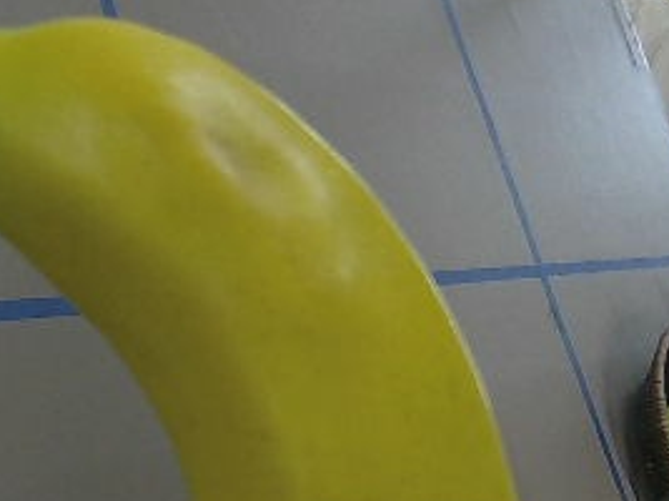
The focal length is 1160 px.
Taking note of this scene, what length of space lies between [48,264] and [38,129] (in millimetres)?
19

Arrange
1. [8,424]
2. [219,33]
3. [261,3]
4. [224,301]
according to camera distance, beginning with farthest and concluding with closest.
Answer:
[261,3], [219,33], [8,424], [224,301]

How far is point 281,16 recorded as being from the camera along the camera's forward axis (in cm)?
79.9

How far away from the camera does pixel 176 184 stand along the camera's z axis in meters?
0.150

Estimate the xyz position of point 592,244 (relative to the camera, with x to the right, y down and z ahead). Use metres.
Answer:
(0.221, -0.004, 1.036)

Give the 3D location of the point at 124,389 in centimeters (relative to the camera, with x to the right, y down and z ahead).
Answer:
(-10.4, 6.8, 56.4)

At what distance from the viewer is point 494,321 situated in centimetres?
86.2

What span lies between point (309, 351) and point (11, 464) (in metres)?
0.387

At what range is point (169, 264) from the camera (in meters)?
0.149

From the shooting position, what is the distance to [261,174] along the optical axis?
153 mm

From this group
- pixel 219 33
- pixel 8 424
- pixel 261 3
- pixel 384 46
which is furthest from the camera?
pixel 384 46

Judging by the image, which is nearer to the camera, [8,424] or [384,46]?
[8,424]

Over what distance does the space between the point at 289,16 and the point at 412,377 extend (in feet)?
2.246

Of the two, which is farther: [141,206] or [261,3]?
[261,3]

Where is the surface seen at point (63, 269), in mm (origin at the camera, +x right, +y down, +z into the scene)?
(-37, 2, 159)

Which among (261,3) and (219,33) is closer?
(219,33)

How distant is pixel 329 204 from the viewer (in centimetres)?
15.5

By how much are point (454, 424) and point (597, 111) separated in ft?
3.423

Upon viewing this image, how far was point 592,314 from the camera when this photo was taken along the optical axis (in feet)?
3.241

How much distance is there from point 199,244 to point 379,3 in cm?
78.3

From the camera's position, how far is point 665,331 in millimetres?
1087

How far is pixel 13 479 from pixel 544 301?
1.766 ft

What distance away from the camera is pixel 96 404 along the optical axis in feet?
1.790
